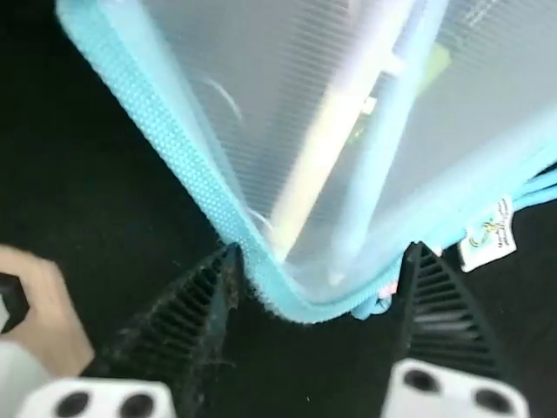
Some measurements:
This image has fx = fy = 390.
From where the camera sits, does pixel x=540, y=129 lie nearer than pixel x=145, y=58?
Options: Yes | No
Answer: No
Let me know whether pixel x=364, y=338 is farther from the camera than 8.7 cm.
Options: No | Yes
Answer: Yes
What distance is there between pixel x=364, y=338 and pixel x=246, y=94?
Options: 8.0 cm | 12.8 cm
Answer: 12.8 cm
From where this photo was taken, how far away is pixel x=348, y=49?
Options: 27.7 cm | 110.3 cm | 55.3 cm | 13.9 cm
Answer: 13.9 cm
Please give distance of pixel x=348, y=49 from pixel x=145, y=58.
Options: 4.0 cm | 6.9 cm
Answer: 6.9 cm
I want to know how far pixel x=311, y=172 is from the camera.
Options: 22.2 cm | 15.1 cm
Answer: 15.1 cm
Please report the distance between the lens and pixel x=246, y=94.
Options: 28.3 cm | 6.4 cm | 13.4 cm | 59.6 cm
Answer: 13.4 cm
